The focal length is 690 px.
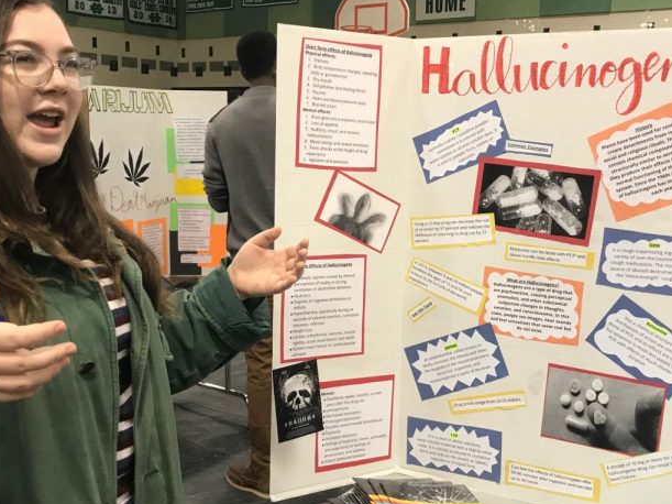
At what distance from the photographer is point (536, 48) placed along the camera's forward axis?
132cm

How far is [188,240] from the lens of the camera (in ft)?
12.2

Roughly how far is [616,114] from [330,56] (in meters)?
0.56

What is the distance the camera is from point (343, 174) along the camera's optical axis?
55.8 inches

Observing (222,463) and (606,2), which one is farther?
(606,2)

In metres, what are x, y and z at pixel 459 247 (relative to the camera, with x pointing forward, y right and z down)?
(1.42, 0.25, -0.01)

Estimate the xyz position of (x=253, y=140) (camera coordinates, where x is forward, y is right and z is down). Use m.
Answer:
(2.87, -0.34, -0.46)

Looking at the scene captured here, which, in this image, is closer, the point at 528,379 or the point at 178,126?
the point at 528,379

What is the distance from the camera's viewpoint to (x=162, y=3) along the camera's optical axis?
6676 mm

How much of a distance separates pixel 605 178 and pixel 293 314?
0.66 meters

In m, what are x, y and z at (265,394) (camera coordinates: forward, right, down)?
(3.03, -0.30, 0.62)

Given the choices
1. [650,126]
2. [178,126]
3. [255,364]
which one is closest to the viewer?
[650,126]

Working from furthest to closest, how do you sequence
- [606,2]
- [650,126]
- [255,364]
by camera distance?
[606,2]
[255,364]
[650,126]

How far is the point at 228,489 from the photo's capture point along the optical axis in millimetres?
3102

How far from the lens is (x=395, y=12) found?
4071mm

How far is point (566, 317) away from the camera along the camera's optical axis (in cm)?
132

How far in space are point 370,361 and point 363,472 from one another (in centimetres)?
24

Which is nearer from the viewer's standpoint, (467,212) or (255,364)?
(467,212)

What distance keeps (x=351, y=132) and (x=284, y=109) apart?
0.47 ft

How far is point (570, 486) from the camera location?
1.33 meters

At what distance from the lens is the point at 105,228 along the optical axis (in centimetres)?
123

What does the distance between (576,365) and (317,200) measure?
60cm

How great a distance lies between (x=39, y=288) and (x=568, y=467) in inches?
39.5
